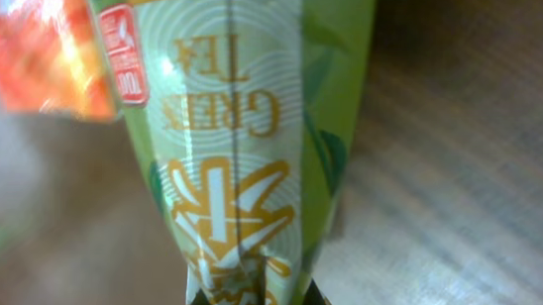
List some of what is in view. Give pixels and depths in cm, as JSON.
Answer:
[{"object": "green tea pack", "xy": [242, 120], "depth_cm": 5.6}, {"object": "orange pack", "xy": [38, 41], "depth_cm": 8.7}]

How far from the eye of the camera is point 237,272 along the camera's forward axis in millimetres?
63

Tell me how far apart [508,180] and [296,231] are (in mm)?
68

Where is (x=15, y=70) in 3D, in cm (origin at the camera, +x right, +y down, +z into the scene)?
(-7.8, -2.5, 9.3)

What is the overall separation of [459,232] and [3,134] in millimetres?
208

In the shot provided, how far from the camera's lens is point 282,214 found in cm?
6.2

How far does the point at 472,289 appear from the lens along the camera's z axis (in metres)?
0.107

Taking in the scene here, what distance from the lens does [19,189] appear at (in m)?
0.172

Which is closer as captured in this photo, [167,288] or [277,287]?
[277,287]

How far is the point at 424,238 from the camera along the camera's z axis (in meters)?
0.106

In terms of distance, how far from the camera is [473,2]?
0.262ft

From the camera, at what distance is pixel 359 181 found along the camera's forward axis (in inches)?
4.20

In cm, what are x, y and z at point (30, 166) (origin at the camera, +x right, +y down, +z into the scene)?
(-12.6, 0.8, 16.1)

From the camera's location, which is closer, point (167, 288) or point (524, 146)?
point (524, 146)

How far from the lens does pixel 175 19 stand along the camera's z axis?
5.2cm

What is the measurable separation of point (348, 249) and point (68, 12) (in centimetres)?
11.4

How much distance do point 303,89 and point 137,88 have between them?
0.104ft

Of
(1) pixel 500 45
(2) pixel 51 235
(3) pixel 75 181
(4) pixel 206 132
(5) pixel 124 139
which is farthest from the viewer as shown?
(2) pixel 51 235
